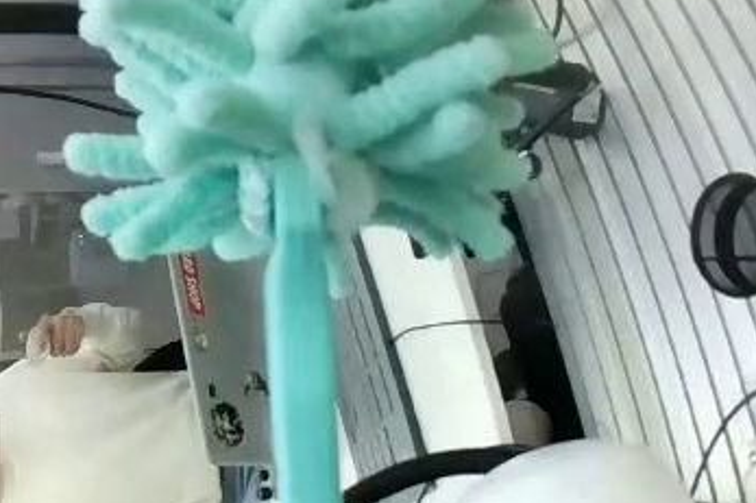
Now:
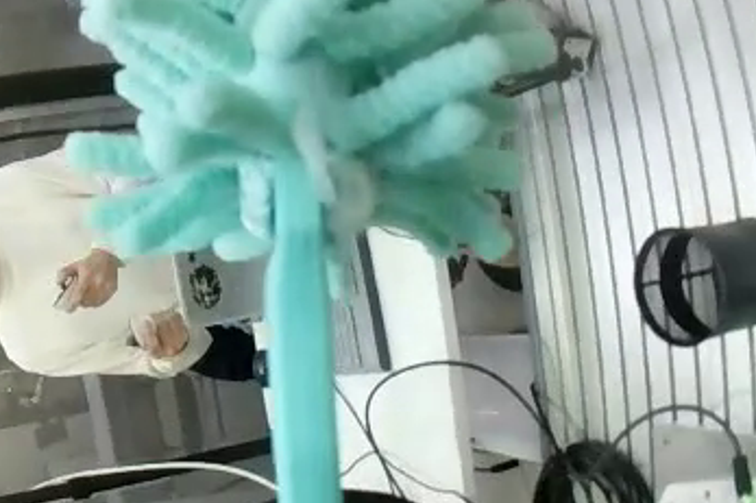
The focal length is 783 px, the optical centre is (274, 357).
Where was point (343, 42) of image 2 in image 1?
moved
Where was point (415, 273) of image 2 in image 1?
[453, 371]
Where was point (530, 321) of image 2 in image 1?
[581, 404]
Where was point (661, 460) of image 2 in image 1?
[752, 483]
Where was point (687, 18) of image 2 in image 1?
[684, 37]
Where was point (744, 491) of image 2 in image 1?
out of view
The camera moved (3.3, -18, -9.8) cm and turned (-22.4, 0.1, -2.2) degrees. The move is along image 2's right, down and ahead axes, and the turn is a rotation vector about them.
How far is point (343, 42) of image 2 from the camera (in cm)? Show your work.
In image 1: it moved, so can't triangulate
Depth by eye: about 12.4 cm
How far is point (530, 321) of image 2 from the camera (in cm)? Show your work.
In image 1: (581, 404)
Lens distortion: too large to triangulate
Depth by eye: about 77.3 cm
